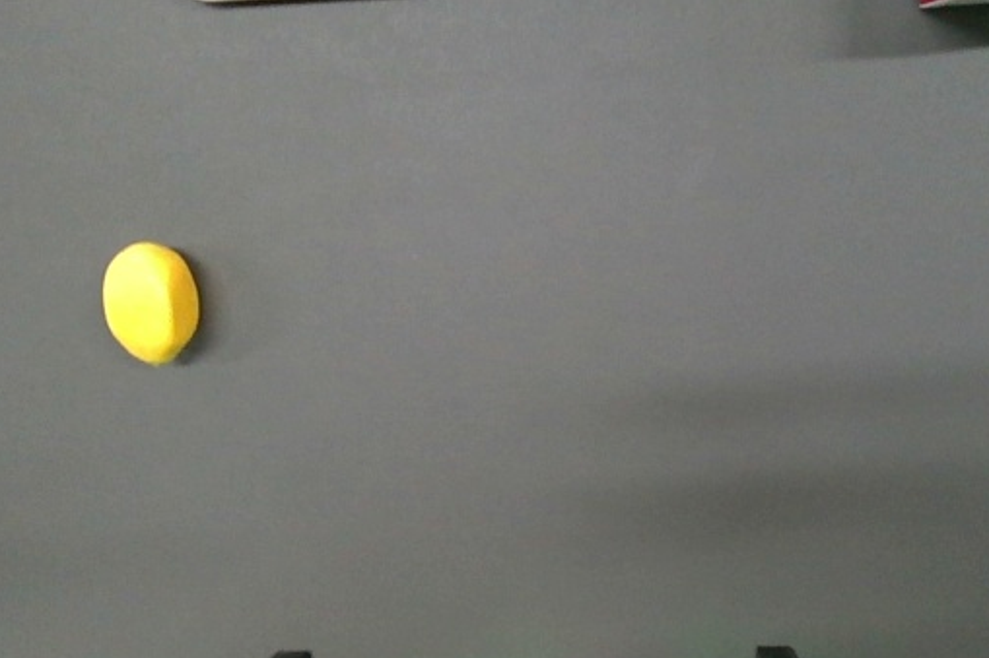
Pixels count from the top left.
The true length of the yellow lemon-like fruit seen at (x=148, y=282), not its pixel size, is 8.6 cm.
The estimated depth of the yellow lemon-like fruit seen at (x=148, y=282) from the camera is 51.6 cm.
